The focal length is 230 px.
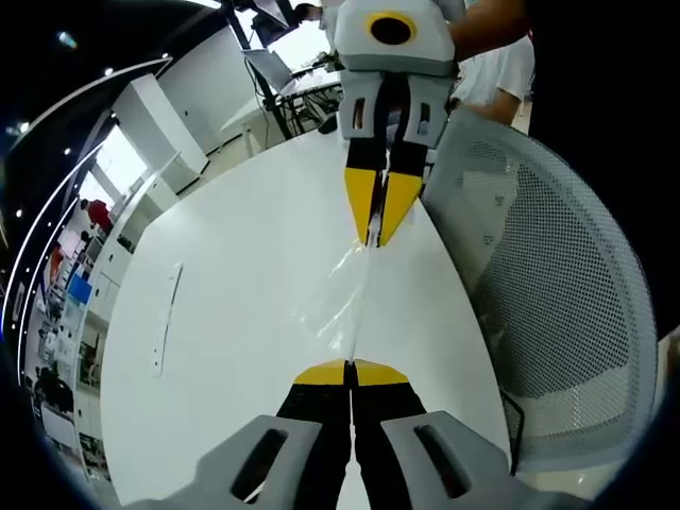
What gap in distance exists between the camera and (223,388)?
0.860ft

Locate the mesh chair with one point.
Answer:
(553, 308)

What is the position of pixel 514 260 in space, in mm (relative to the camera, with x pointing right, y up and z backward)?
(191, -6, -200)

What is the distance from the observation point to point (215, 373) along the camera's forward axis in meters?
0.28

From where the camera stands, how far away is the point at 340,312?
28.7 centimetres

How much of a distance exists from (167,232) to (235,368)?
2.264ft

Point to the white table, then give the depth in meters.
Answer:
(234, 319), 0.332 meters

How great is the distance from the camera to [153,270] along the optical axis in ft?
1.77

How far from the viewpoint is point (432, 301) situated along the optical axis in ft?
0.84

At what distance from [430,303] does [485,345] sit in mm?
88

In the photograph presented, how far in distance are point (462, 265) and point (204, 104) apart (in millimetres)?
4937

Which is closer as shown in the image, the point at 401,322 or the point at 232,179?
the point at 401,322

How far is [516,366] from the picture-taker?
0.18 metres

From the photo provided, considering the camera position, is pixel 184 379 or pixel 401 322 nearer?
pixel 401 322

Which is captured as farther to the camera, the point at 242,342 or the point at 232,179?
the point at 232,179

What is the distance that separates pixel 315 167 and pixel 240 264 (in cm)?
29.2

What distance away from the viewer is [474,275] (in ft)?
0.87

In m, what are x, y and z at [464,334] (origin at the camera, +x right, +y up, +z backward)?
(0.138, -0.091, -0.221)

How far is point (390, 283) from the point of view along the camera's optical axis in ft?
0.95
